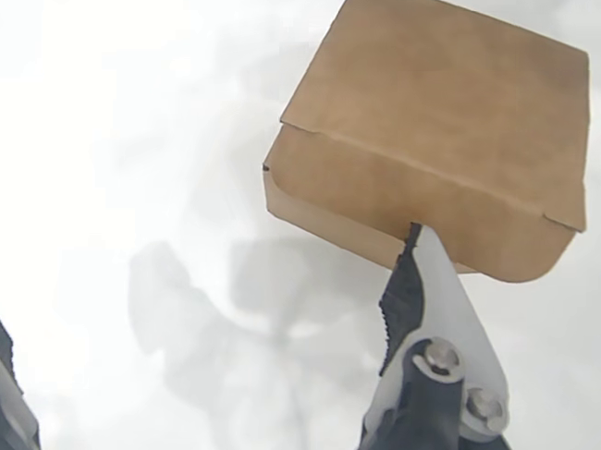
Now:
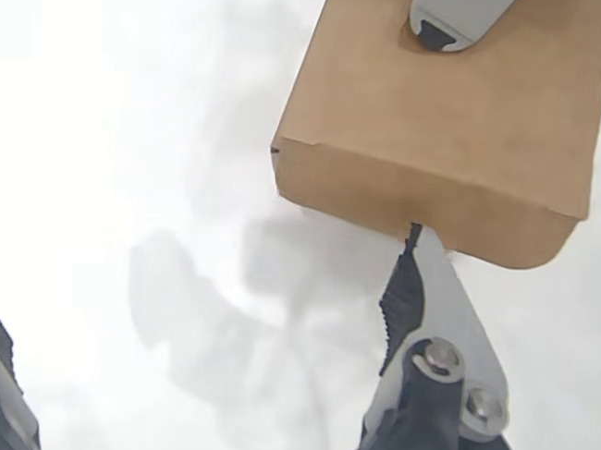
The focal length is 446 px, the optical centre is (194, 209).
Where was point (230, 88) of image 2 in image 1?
[227, 112]
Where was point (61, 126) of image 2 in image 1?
[65, 142]
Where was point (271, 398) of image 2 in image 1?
[259, 406]
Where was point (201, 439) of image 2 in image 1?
[191, 444]
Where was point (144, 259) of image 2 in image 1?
[142, 271]
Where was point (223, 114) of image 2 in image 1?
[219, 136]
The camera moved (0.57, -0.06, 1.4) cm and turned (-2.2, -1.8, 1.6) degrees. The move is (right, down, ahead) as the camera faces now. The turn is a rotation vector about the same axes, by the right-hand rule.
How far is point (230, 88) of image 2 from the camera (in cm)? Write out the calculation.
In image 1: (227, 112)
Lens distortion: small
With the camera's turn undone = (227, 112) rotated by (2.2, 1.8, -1.6) degrees = (238, 93)
Disparity in x = 238 - 230 = 8 px, too small to triangulate
Estimated depth: about 23.3 cm
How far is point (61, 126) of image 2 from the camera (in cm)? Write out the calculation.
In image 1: (65, 142)
Lens distortion: small
With the camera's turn undone = (65, 142) rotated by (2.2, 1.8, -1.6) degrees = (77, 128)
Disparity in x = 77 - 61 = 16 px
Pixels from centre = 77 - 194 = -117 px
Depth = (focal length * move right - pixels from centre * move ahead) / disparity = (446 * 0.57 - (-117) * 1.4) / 16 = (254.22 - (-163.8)) / 16 = 418.02 / 16 = 26.1 cm
